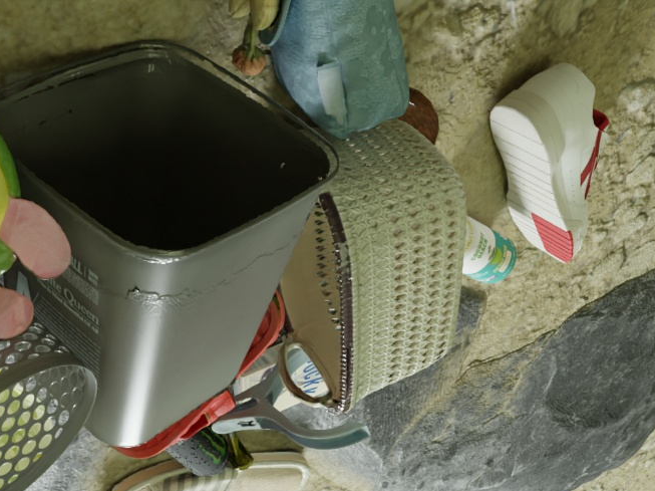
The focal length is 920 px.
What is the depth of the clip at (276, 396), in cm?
93.7
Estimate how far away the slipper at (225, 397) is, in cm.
84.6
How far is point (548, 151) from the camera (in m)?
0.893
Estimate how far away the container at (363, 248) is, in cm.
78.9
